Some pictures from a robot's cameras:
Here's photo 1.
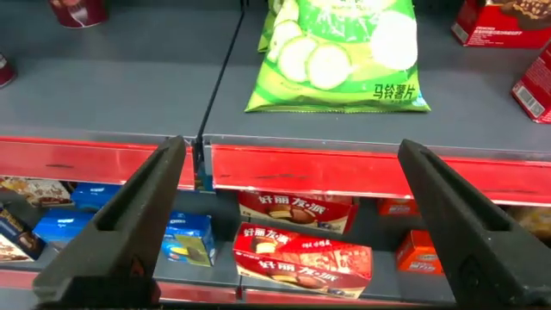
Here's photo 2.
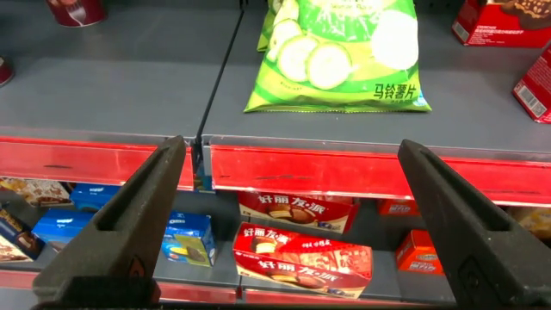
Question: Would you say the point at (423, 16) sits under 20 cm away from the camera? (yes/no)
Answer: no

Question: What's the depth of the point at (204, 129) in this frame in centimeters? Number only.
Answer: 26.0

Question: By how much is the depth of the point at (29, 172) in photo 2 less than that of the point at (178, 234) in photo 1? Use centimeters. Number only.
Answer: 24.6

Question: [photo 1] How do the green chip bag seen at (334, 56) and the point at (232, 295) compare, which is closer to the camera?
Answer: green chip bag seen at (334, 56)

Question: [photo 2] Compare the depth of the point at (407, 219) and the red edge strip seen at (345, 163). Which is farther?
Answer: point at (407, 219)

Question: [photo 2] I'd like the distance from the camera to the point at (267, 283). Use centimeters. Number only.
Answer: 56.8

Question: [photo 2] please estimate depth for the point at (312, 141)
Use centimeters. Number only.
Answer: 24.9

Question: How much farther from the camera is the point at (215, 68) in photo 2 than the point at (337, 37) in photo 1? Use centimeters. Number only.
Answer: 9.2

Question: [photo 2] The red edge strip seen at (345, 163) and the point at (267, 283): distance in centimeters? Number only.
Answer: 41.7

